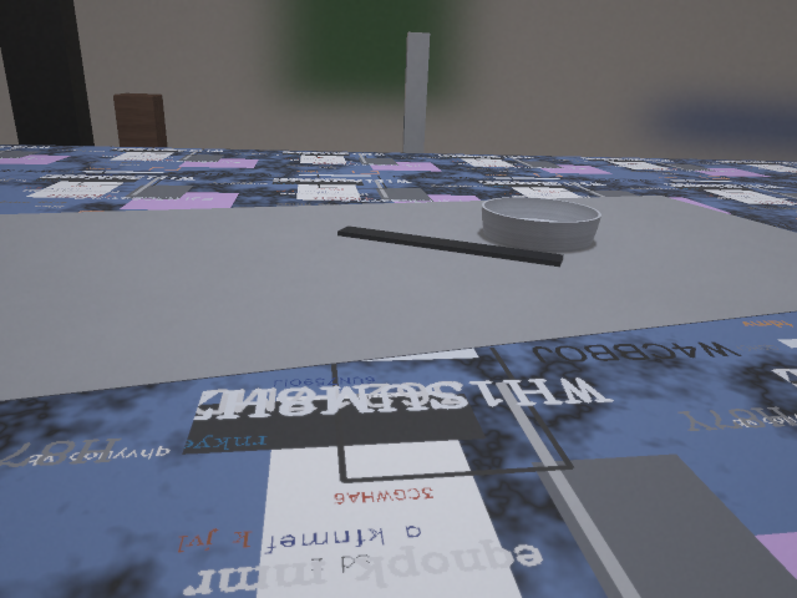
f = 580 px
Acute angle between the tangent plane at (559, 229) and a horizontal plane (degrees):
84°
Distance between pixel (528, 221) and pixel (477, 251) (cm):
4.1 centimeters
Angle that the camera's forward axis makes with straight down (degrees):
69°
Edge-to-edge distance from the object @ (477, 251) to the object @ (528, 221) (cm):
1.1 centimeters
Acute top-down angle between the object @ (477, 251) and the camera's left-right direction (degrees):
21°
